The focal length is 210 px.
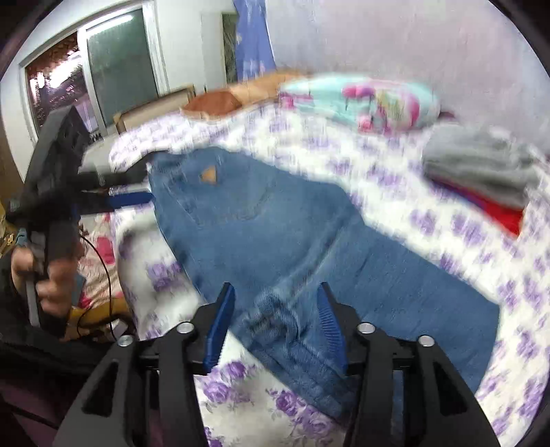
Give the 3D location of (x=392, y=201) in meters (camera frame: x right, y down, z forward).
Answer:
(0.164, -0.046, 0.263)

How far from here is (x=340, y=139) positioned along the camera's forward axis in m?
0.394

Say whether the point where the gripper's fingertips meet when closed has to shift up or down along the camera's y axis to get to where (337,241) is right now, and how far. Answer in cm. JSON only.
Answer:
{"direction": "up", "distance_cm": 3.1}

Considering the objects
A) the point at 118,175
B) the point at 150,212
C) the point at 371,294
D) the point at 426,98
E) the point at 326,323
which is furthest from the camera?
the point at 426,98

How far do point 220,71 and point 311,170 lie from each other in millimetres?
1659

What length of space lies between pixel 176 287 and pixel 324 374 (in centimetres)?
15.6

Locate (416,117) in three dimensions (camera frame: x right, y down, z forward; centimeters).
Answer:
(39.0, -32.4, 42.3)

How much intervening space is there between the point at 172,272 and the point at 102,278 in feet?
1.491

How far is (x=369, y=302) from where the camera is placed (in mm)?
146

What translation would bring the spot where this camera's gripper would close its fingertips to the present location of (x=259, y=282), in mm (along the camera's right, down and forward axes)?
(-15, 4, 45)

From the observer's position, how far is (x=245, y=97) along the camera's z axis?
0.627 m

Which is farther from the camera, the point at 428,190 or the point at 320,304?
the point at 428,190

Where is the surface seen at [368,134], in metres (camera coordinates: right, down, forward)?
(0.207, -0.222, 0.403)

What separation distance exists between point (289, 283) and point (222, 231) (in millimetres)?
84

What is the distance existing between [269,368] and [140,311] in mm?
144

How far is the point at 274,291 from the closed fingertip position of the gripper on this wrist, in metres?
0.036

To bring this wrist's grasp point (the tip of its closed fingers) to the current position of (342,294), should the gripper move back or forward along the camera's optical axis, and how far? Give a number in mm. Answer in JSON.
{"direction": "forward", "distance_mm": 26}

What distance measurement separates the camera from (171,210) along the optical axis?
0.718 ft

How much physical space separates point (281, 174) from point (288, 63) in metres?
1.047

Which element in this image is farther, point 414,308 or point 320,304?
point 414,308

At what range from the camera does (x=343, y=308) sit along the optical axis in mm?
89

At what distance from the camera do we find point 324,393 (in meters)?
0.110

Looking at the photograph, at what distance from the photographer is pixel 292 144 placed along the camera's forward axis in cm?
39.5

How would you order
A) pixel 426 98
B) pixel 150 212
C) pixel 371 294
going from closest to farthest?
pixel 371 294 < pixel 150 212 < pixel 426 98

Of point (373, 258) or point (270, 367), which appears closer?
point (270, 367)

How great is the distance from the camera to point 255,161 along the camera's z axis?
274 millimetres

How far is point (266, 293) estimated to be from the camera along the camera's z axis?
0.165m
